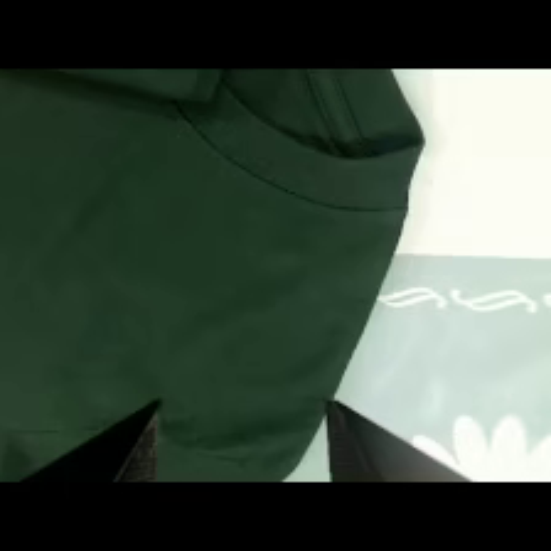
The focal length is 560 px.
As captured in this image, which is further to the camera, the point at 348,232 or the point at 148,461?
the point at 348,232

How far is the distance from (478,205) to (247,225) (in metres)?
0.098

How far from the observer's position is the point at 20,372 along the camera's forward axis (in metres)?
0.322

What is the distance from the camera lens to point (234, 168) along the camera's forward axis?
25.1 centimetres

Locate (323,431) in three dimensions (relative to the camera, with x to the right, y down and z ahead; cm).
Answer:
(4.4, 6.6, 29.7)

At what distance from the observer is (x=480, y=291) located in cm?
24.5

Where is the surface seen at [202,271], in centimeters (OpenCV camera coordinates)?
(-1.8, -1.7, 27.2)

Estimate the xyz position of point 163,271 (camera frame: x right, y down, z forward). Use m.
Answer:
(-0.037, -0.017, 0.278)

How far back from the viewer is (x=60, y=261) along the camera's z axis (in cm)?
29.2

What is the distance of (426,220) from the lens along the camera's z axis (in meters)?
0.241

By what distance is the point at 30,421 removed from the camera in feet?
1.102

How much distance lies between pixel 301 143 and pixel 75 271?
0.439ft

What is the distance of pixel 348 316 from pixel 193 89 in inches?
4.82

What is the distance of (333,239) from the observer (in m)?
0.250

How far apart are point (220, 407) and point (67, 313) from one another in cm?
9.6

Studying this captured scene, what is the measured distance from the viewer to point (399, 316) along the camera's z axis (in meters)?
0.260

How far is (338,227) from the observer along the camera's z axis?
247mm

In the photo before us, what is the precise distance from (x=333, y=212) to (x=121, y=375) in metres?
0.147

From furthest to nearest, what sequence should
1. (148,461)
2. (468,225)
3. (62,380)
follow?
(62,380) > (468,225) > (148,461)

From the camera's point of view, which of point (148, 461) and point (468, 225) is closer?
point (148, 461)

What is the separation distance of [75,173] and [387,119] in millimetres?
146

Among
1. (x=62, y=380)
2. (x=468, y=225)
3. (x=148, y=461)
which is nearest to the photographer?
(x=148, y=461)

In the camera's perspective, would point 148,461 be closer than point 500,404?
Yes
